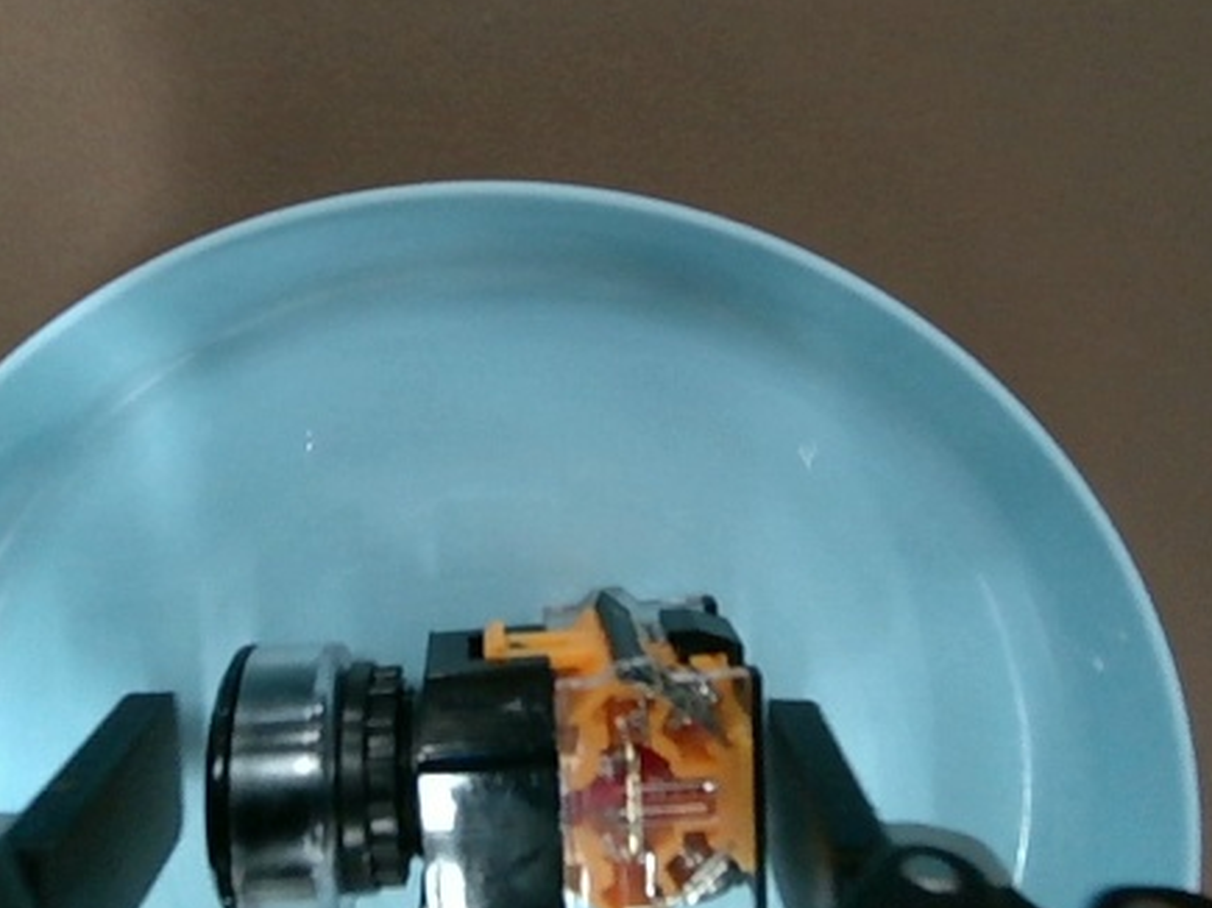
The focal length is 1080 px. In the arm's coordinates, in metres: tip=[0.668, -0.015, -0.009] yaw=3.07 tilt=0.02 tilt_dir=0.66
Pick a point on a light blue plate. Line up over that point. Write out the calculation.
Light blue plate: at (371, 421)
Spot straight below the gripper: (470, 765)
Gap right in the image ≈ -0.012 m
Gap up in the image ≈ 0.054 m
Image right, in the arm's axes = (cos(yaw), sin(yaw)) = (cos(3.07), sin(3.07)) = (-0.997, 0.072)
Image up, in the arm's axes = (-sin(yaw), cos(yaw)) = (-0.072, -0.997)
Move = gap right * image right + gap up * image up = -0.012 * (-0.997, 0.072) + 0.054 * (-0.072, -0.997) = (0.008, -0.055) m
Target = tip + move = (0.668, -0.015) + (0.008, -0.055) = (0.676, -0.070) m
Distance to move = sqrt(0.008^2 + (-0.055)^2) = 0.056 m
Lined up before the move (within 0.02 m)? 0.056 >= 0.02, so no
